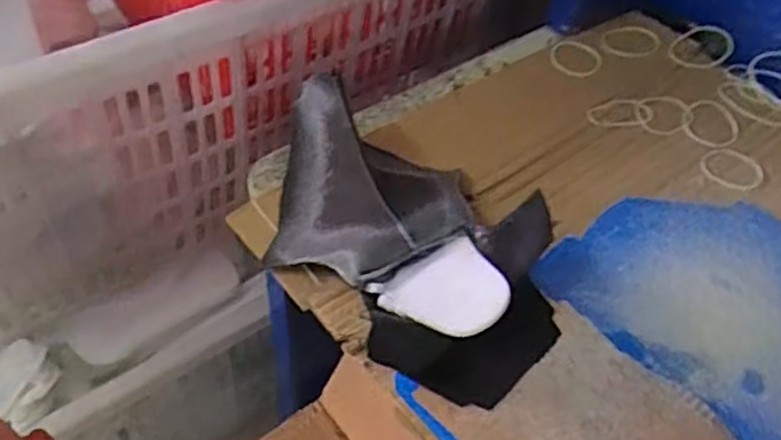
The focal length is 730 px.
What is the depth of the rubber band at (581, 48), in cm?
70.1
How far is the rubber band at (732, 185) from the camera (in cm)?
62.7
